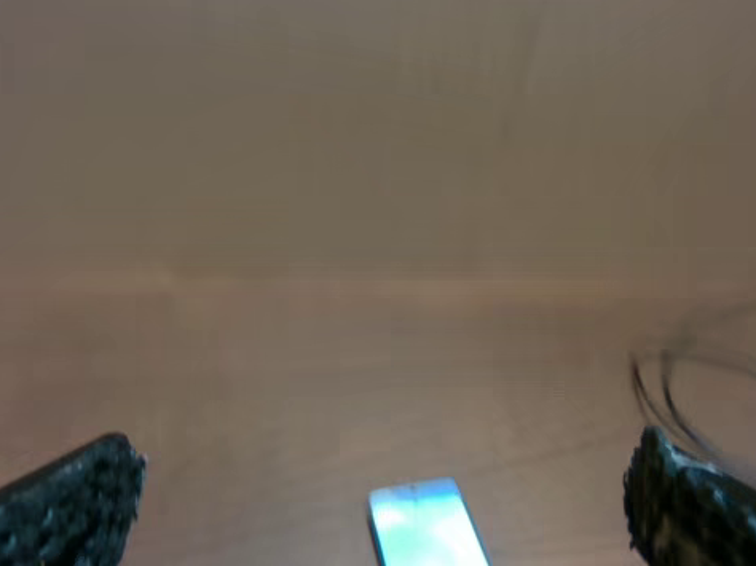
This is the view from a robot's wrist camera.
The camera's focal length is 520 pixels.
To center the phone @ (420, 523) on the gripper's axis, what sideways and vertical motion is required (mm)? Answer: It's 21 millimeters to the right and 258 millimeters down.
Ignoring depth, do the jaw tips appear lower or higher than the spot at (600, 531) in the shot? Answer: In the shot, the jaw tips appear higher than the spot at (600, 531).
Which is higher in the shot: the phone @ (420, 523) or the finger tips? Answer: The finger tips are higher in the shot.
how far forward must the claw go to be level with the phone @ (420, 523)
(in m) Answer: Close to 0.193 meters.
